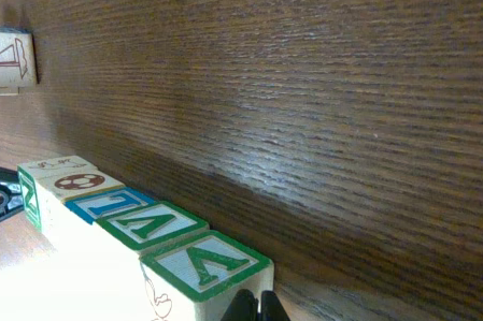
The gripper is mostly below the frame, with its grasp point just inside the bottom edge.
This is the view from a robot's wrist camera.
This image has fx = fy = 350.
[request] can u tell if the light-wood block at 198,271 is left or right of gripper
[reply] left
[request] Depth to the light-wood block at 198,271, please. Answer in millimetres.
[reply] 97 millimeters
